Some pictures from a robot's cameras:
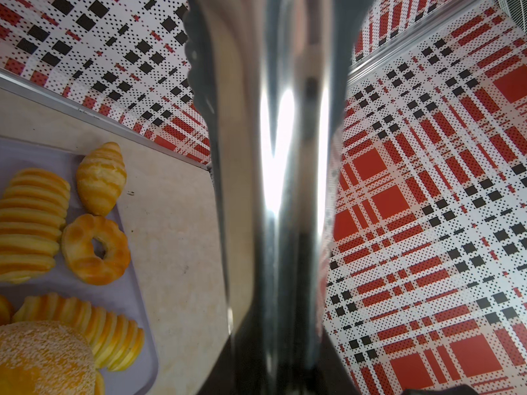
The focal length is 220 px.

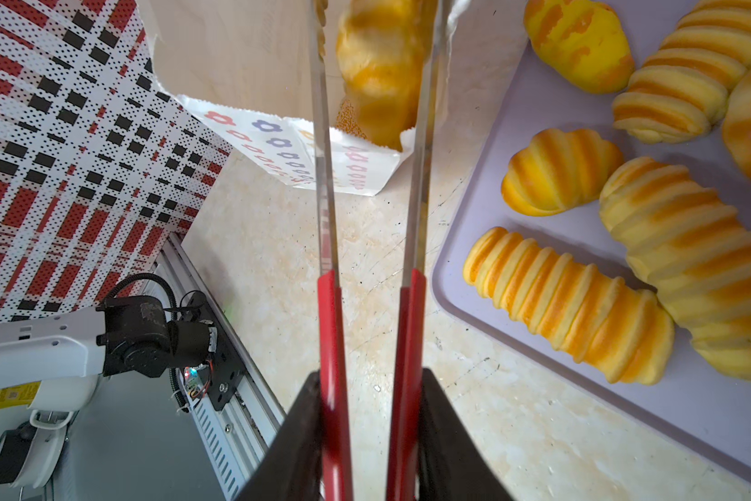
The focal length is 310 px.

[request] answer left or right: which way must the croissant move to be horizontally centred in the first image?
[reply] right
